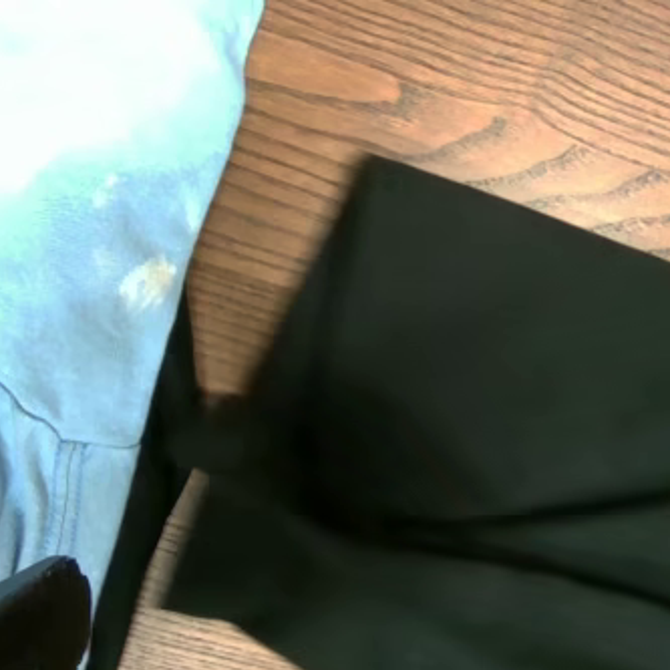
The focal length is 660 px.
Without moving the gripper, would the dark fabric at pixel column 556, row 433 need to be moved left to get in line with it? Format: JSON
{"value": true}
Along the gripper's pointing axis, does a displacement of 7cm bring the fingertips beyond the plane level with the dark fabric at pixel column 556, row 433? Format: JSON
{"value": false}
